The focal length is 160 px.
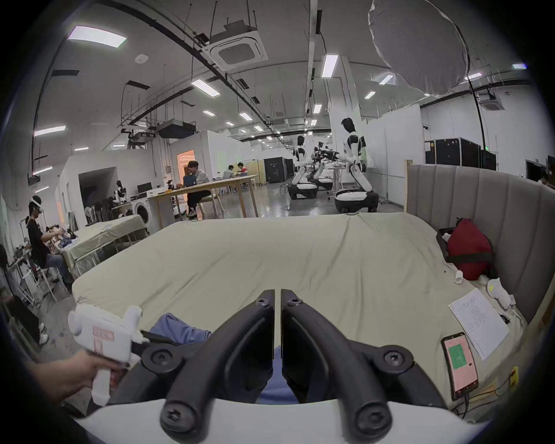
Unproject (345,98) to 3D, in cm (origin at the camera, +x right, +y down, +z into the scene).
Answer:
(241.5, -438.5, 441.5)

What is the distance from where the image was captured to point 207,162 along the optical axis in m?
6.556

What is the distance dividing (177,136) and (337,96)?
6.846 metres

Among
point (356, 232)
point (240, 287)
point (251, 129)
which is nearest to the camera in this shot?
point (240, 287)

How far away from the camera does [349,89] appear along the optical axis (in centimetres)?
424.8

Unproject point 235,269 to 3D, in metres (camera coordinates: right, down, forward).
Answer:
(-0.157, 0.175, 0.579)

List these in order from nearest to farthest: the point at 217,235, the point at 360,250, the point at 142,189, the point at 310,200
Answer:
1. the point at 360,250
2. the point at 217,235
3. the point at 310,200
4. the point at 142,189

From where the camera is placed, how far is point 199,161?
6591mm

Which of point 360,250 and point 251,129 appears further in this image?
point 251,129

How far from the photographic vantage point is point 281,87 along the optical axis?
6.017 metres

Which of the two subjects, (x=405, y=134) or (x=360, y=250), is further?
(x=405, y=134)

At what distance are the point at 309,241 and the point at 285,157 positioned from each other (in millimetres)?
7792

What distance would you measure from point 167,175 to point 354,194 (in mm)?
7952

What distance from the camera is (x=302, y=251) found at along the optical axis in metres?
0.663

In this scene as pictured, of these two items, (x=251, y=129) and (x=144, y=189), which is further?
(x=251, y=129)

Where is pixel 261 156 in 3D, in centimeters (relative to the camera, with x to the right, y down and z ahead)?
(-81.4, -331.9, 787.3)

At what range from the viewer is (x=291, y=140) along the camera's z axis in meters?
7.769

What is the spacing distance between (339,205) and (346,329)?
237.1 cm

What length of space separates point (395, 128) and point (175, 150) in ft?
28.190

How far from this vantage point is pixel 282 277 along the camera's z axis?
51.4cm

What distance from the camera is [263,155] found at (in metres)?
7.855

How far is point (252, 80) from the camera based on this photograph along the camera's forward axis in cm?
528.2

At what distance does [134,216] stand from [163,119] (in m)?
7.100
